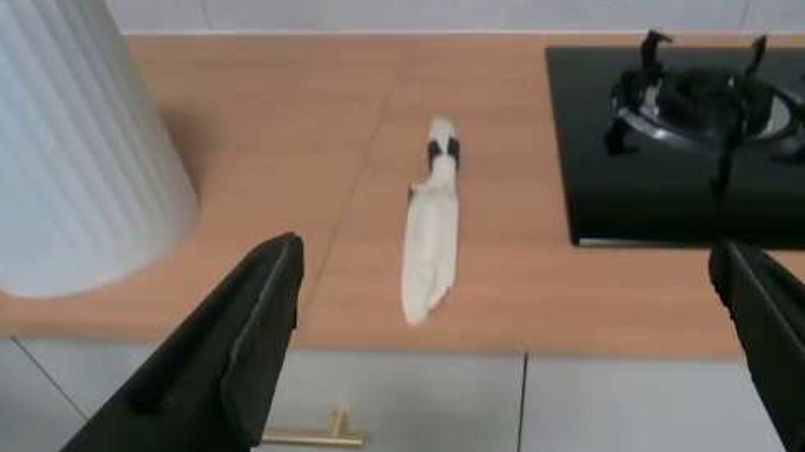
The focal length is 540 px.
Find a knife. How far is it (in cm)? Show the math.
Location: (433, 232)
Opposite edges: (406, 218), (457, 222)
Size in the image = sqrt((457 - 406)^2 + (222 - 218)^2) = 51 px
Real size ≈ 4.0 cm
Distance from the camera = focal length * real size / size in the image = 540 * 4.0 / 51 = 42.4 cm
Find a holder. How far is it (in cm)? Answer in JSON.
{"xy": [52, 134], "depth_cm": 34.3}
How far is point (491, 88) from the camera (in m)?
0.59
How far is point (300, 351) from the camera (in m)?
0.39
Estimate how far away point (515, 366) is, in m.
0.38
